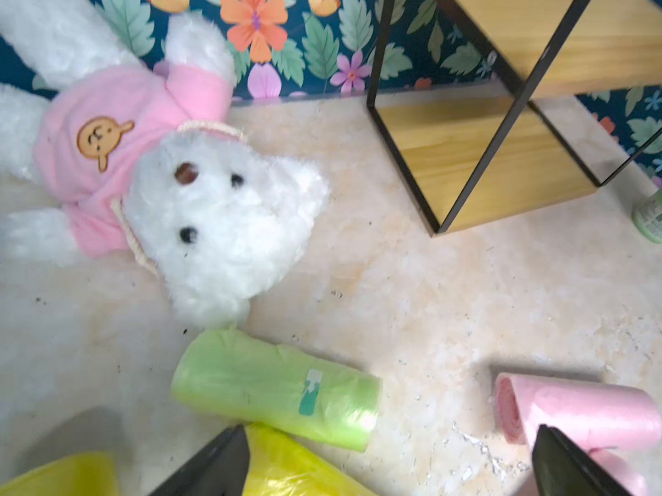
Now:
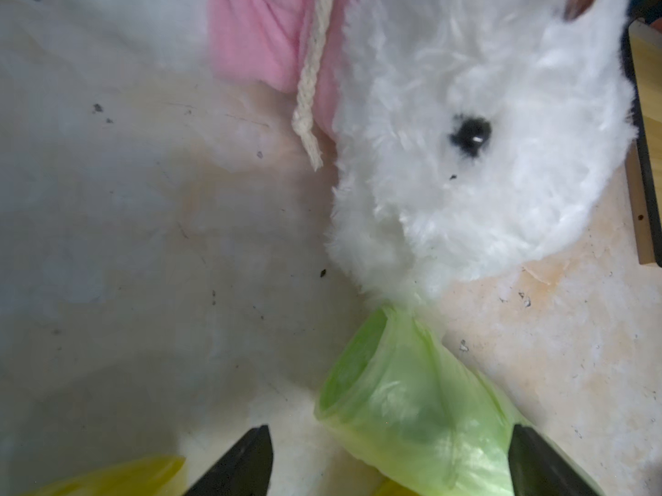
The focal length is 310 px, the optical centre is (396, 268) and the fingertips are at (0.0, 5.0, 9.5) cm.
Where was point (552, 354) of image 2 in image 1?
[367, 320]
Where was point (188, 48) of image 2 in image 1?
[70, 253]
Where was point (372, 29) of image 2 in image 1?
[131, 215]
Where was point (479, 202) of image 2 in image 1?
[206, 259]
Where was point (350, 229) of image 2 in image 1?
[179, 299]
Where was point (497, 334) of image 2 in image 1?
[318, 322]
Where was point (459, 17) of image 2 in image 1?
[148, 200]
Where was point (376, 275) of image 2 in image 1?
[206, 317]
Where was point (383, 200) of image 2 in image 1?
[175, 278]
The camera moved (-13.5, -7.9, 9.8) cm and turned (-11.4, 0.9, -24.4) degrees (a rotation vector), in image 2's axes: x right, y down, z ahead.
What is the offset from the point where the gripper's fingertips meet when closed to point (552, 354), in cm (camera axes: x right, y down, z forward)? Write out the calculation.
Match in image 1: (367, 320)
Lens distortion: small
With the camera's turn undone = (367, 320) rotated by (11.4, -0.9, 24.4) degrees = (357, 242)
Disparity in x = 357 - 552 = -195 px
Pixels from centre = 357 - 396 = -39 px
Depth = (focal length × move right - pixels from centre × move ahead) / disparity = (310 × (-13.5) - (-39) × 9.8) / (-195) = (-4185 - (-382.2)) / (-195) = -3802.8 / (-195) = 19.5 cm
Right of the camera ≈ 9.9 cm
Down from the camera ≈ 5.1 cm
From the fingertips = (right, down, depth) - fingertips = (9.9, 5.1, 19.5) - (0.0, 5.0, 9.5) = (9.9, 0.1, 10.0) cm
Would closing now pinch that exact spot? no
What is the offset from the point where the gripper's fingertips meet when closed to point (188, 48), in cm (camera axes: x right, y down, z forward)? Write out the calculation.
Match in image 1: (70, 253)
Lens distortion: small
With the camera's turn undone = (70, 253) rotated by (11.4, -0.9, 24.4) degrees = (86, 41)
Disparity in x = 86 - 188 = -102 px
Pixels from centre = 86 - 396 = -310 px
Depth = (focal length × move right - pixels from centre × move ahead) / disparity = (310 × (-13.5) - (-310) × 9.8) / (-102) = (-4185 - (-3038)) / (-102) = -1147 / (-102) = 11.2 cm
Right of the camera ≈ -7.5 cm
Down from the camera ≈ -7.5 cm
From the fingertips = (right, down, depth) - fingertips = (-7.5, -7.5, 11.2) - (0.0, 5.0, 9.5) = (-7.5, -12.5, 1.7) cm
Would closing now pinch that exact spot? no
